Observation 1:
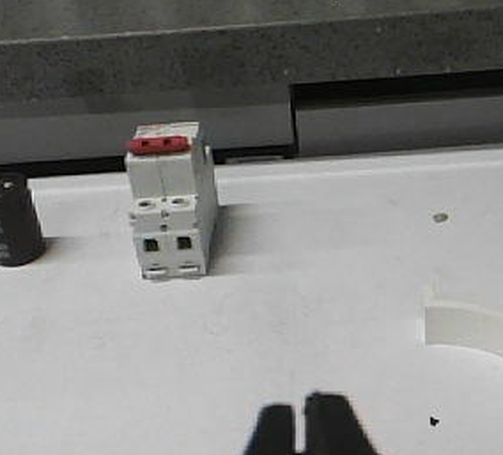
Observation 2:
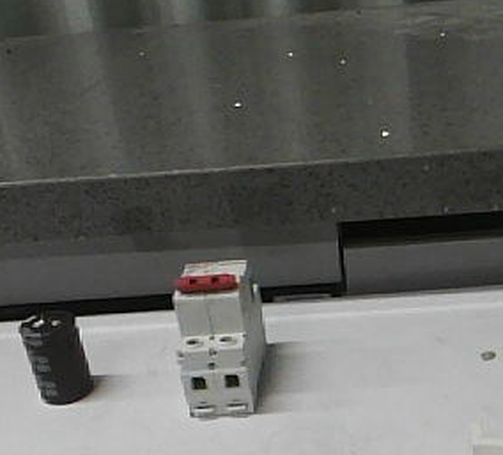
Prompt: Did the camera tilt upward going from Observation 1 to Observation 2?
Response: Yes.

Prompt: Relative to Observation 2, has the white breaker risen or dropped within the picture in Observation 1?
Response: Risen.

